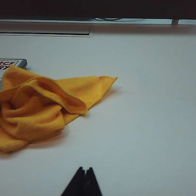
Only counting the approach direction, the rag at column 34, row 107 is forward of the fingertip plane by 173mm.
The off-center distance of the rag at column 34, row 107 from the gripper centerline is 98mm to the left.
